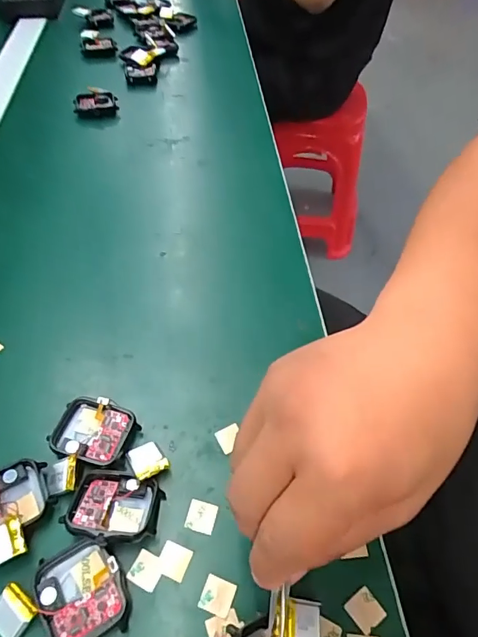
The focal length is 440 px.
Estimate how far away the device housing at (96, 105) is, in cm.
50.2
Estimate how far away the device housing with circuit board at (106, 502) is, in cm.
23.4
